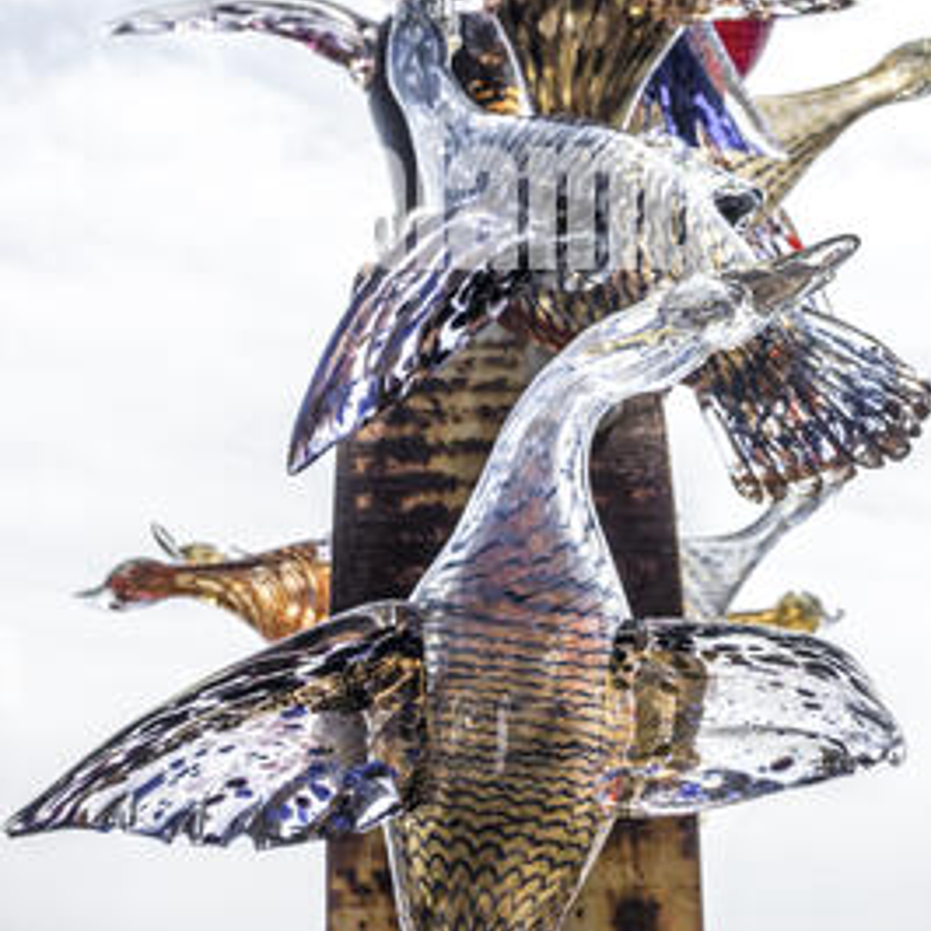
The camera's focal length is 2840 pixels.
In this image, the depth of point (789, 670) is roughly 1.90 meters.
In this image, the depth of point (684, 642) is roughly 1.92 meters.
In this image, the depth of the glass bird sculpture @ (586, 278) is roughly 2.09 meters.
